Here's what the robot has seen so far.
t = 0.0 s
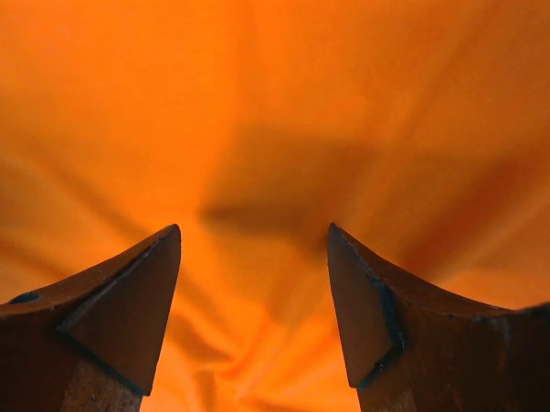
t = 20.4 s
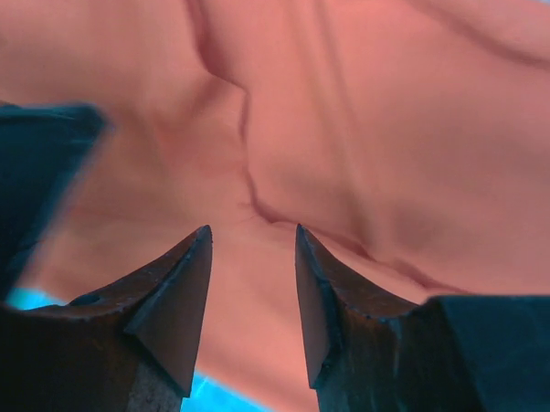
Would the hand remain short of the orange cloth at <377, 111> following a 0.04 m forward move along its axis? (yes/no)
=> Yes
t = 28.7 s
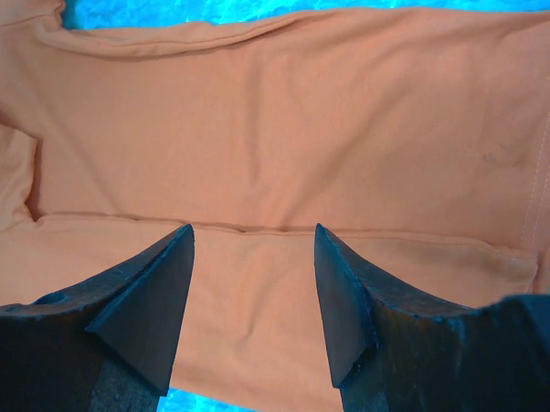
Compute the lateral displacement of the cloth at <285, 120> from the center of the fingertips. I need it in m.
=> right 0.019
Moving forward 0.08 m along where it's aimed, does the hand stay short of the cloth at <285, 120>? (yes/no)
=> Yes
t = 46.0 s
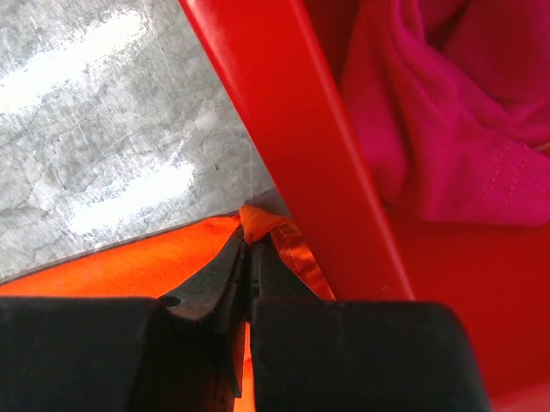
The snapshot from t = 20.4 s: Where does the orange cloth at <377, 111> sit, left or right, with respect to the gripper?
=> right
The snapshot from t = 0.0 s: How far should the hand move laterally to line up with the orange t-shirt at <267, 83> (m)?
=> right 0.006
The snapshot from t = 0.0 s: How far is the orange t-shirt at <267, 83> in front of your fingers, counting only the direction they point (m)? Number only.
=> 0.036
